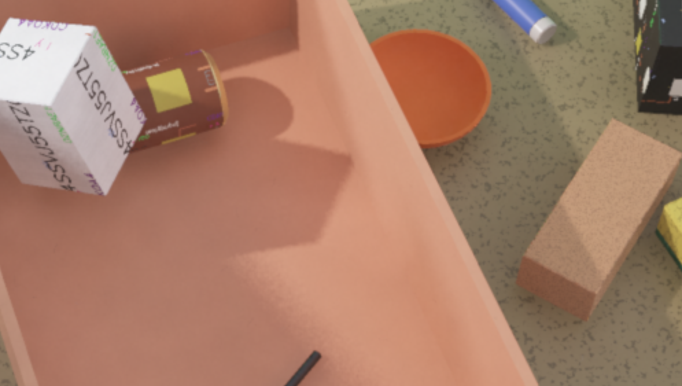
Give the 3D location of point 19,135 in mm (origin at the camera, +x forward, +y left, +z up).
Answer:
(1016, 190, 34)

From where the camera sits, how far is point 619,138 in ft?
3.70

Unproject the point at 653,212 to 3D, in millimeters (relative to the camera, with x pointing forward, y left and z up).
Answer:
(1140, -206, -13)

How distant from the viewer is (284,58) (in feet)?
3.91

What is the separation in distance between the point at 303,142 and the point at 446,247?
7.48 inches

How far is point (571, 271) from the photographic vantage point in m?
1.07

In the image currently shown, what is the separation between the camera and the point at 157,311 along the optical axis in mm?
1081

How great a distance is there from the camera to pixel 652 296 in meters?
1.11

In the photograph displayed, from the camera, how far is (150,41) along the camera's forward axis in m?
1.16

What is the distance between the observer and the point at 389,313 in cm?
108.7

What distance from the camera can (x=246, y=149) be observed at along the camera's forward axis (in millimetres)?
1150
